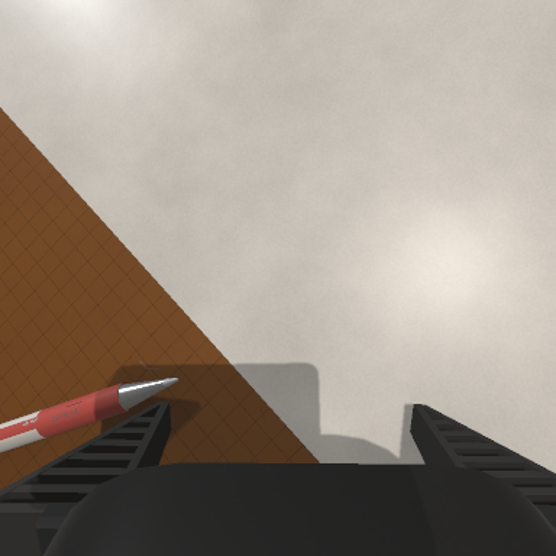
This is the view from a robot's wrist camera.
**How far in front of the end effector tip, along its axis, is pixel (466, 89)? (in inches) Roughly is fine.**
Roughly 2 inches ahead of the tips.

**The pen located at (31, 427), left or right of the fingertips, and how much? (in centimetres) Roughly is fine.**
10 centimetres to the left, roughly.

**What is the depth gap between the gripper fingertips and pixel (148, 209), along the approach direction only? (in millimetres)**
52 millimetres or so.

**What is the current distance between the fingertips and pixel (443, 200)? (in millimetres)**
I'd put it at 92 millimetres.

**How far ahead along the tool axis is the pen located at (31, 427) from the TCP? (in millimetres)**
I'd say 16 millimetres.

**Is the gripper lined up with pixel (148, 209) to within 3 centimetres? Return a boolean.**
false

